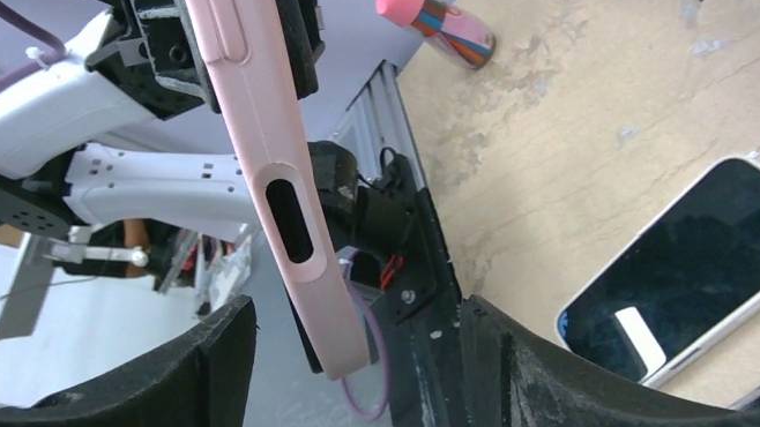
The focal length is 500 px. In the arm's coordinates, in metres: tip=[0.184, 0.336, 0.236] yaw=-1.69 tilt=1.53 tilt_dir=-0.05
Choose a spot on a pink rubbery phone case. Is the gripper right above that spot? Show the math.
Pink rubbery phone case: pixel (230, 4)
Where the gripper would land: (722, 418)
Error right in the picture: about 0.064 m, after correcting for the viewing angle (in raw pixels, the point is left of the landing spot)
Error up in the picture: about 0.004 m
Picture right, in the arm's axes = (cos(yaw), sin(yaw)) = (cos(-1.69), sin(-1.69)) = (-0.119, -0.993)
Picture up, in the arm's axes = (-sin(yaw), cos(yaw)) = (0.993, -0.119)
Move = error right * picture right + error up * picture up = 0.064 * (-0.119, -0.993) + 0.004 * (0.993, -0.119) = (-0.004, -0.064) m
Target = tip + move = (0.184, 0.336) + (-0.004, -0.064) = (0.180, 0.272) m
Distance to move = sqrt((-0.004)^2 + (-0.064)^2) = 0.064 m
Lined up (within 0.02 m)? 0.064 >= 0.02, so no
